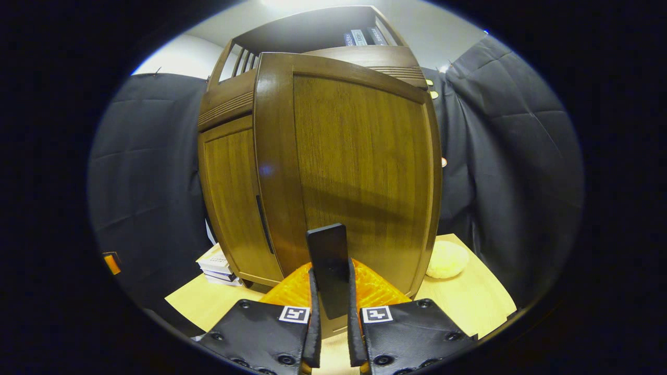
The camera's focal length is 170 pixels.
Relative to the camera, pixel x=420, y=125 sits at a depth of 154 millimeters.
The distance of pixel x=317, y=160 from pixel x=342, y=115 is about 47 millimeters.
Straight-line distance, pixel x=420, y=125 to pixel x=461, y=222: 832 millimeters.
The real-world distance between pixel x=361, y=299 and pixel x=332, y=155 is approximately 113 millimeters.
Pixel x=317, y=160 lies at roughly 122 millimeters from the camera.
